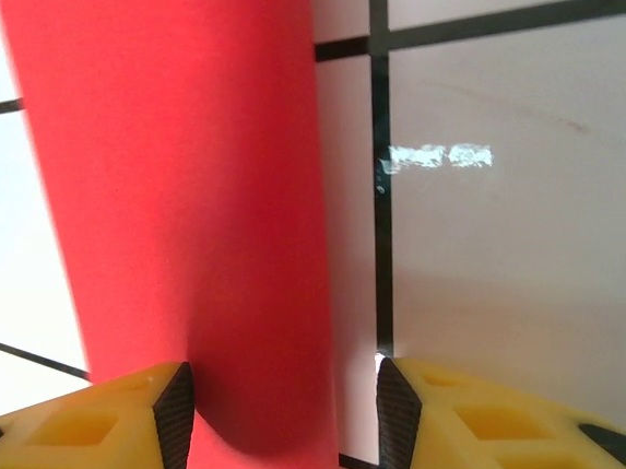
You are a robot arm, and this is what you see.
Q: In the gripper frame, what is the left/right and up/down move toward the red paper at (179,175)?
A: 0.024 m left, 0.038 m up
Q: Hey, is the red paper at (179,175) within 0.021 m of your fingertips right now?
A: no
